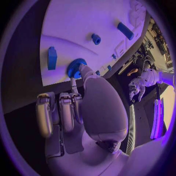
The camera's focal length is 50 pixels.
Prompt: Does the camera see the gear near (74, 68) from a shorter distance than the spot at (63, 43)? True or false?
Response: False.

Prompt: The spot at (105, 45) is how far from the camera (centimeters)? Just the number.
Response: 11.1

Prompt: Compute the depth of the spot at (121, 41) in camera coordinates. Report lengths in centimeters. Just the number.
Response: 12.6

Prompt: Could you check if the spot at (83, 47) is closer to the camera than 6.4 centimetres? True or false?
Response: False.

